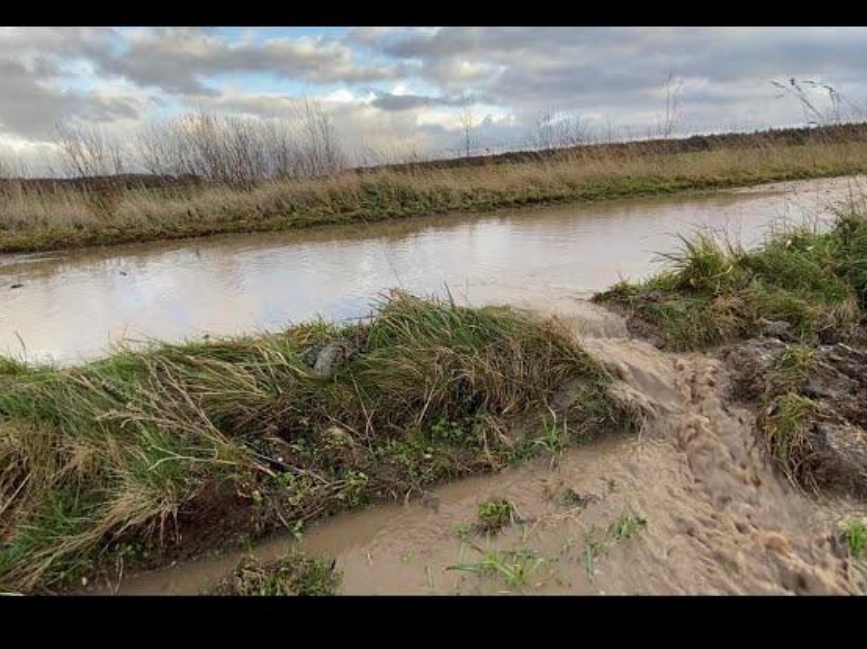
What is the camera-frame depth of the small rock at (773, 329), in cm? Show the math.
Edge pixels: (757, 325), (792, 332)
Real size parallel to the image plane ≈ 29.5 cm
Size in pixels = √((792 − 757)² + (332 − 325)²) = 36 px
Focal length ≈ 570 px
Distance from the camera = focal length × real size ÷ size in pixels = 570 × 29.5 ÷ 36 = 467.1 cm
